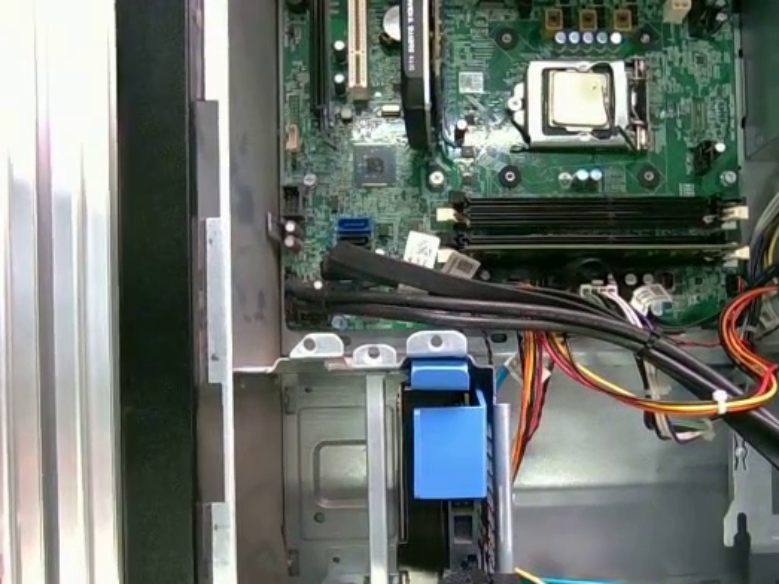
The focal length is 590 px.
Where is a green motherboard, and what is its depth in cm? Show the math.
Pixel: (349, 164)
Edge pixels: (283, 140), (738, 140)
Apparent size = 738 - 283 = 455 px
Actual size ≈ 24.3 cm
Distance from the camera = focal length · actual size / apparent size = 590 · 24.3 / 455 = 31.5 cm
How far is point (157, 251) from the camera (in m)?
0.149
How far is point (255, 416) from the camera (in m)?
0.266
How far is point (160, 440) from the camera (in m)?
0.149
